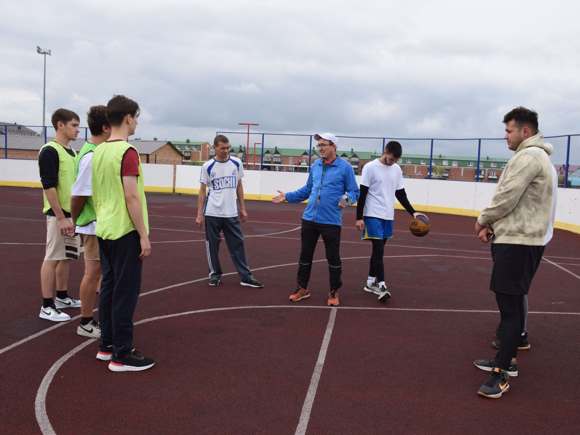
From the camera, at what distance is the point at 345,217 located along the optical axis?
1742 cm

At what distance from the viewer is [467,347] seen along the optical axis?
4.73 m

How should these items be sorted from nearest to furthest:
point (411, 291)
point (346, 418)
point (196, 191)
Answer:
point (346, 418), point (411, 291), point (196, 191)

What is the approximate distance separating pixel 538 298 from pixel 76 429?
590 centimetres

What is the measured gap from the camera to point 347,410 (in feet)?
11.2

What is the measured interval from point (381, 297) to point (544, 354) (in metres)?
2.04

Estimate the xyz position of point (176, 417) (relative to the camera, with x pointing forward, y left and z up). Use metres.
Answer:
(3.28, 0.76, -1.34)

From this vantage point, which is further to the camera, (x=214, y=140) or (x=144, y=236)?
(x=214, y=140)

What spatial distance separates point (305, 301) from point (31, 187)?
85.8ft

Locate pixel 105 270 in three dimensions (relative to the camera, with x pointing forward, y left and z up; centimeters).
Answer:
(404, 152, -43)

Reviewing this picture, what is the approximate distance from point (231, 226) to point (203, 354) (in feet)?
9.11

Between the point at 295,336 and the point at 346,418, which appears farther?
the point at 295,336

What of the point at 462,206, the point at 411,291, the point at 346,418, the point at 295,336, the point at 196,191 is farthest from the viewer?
the point at 196,191

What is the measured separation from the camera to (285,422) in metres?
3.24

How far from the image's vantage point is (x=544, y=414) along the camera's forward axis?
3.43m

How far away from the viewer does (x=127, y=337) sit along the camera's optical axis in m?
3.99

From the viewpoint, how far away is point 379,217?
20.5 ft

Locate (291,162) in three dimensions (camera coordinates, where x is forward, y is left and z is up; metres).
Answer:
(25.67, -0.06, 2.90)

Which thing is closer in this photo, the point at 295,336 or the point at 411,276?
the point at 295,336

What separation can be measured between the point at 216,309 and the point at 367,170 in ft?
8.51

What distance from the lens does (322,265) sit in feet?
27.5

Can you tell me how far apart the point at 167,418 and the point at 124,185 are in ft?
5.57

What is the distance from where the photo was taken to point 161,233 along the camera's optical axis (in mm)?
11620
